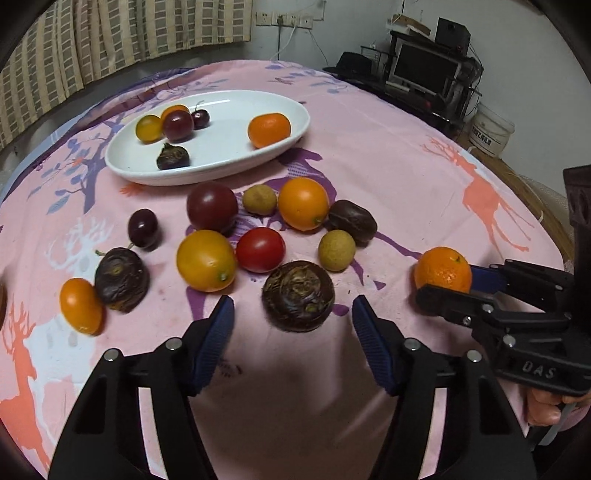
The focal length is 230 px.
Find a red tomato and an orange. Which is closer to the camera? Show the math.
Red tomato: at (260, 249), depth: about 13.4 cm
Orange: at (269, 129), depth: about 20.4 cm
Depths: 13.4 < 20.4
Closer: red tomato
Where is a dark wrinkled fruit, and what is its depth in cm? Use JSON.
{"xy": [298, 295], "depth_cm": 12.0}
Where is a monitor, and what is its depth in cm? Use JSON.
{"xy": [429, 74], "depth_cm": 89.3}
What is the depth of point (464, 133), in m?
0.944
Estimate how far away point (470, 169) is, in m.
0.269
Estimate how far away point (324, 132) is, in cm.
27.6
